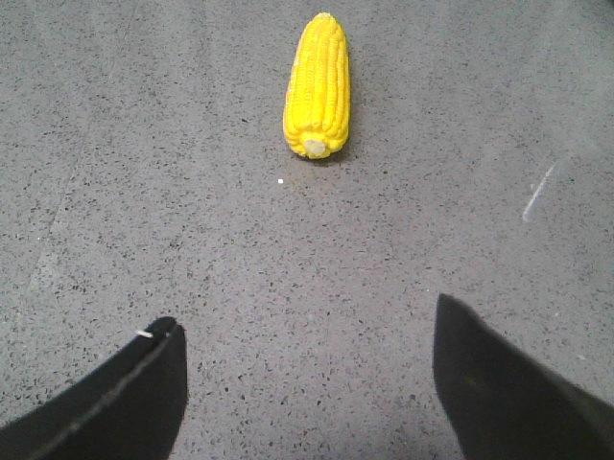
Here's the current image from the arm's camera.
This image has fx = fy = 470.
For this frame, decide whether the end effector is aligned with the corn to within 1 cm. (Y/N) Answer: N
